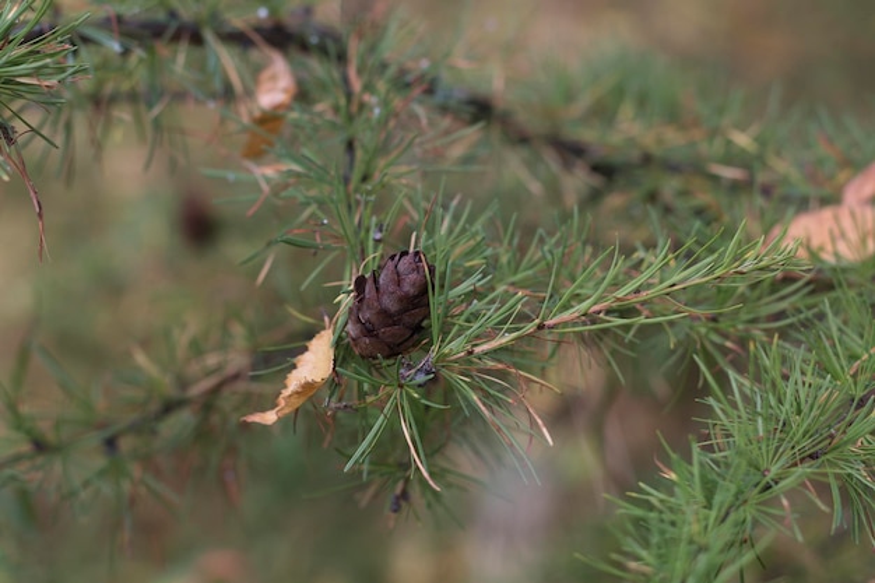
Q: Of the pine cone at (390,306) and the dry brown leaf at (270,102), which is a longer way from the camera?
a) the pine cone
b) the dry brown leaf
A: b
Q: Figure out the length of the pine cone at (390,306). Give it in centimeters. No need to be exact.
A: 3 centimeters
